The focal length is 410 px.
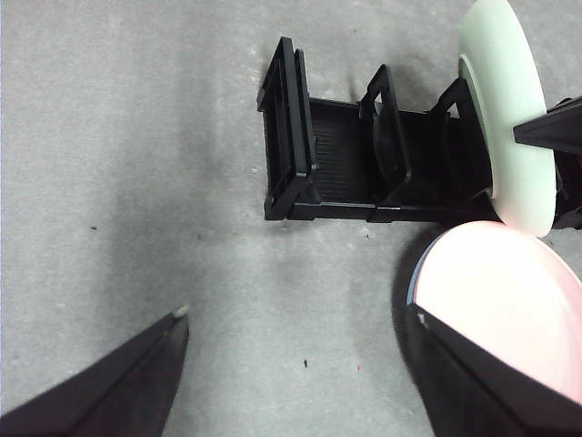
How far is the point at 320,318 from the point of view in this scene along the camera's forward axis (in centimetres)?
32.3

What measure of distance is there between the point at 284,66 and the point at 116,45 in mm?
158

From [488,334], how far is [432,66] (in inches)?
11.87

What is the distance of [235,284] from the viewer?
1.022ft

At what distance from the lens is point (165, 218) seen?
0.314 metres

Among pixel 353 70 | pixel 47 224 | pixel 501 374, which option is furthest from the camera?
pixel 353 70

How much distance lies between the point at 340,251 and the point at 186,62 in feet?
0.715

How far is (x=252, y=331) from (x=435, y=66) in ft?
1.207

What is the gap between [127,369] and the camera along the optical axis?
8.7 centimetres

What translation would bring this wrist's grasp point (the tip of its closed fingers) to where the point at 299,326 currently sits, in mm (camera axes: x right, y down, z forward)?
(0, 52, 192)

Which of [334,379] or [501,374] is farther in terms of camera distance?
[334,379]

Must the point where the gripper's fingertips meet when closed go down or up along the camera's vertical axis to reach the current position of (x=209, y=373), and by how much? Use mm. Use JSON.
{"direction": "down", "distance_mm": 76}

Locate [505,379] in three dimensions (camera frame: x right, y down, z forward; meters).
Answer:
(0.040, 0.031, 0.080)

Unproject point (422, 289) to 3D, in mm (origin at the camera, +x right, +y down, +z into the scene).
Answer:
(99, 55, 328)

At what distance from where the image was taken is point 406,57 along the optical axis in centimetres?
47.0

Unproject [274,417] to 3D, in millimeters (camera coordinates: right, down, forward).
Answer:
(-16, 137, 286)

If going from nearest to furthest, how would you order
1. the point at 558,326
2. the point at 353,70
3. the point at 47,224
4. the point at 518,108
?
the point at 518,108, the point at 47,224, the point at 558,326, the point at 353,70

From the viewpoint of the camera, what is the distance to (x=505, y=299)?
0.368 meters

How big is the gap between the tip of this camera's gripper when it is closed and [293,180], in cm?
16.8

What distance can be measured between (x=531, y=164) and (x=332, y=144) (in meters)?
0.168

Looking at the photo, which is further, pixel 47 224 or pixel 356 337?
pixel 356 337

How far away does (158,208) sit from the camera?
0.315 metres

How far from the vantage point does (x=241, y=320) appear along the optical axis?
303 mm

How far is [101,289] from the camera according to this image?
28.2 centimetres

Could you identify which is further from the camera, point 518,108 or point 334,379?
point 334,379

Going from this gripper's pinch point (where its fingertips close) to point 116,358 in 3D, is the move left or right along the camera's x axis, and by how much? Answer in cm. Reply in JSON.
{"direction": "left", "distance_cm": 4.1}

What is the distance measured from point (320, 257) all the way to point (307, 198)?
5.1 cm
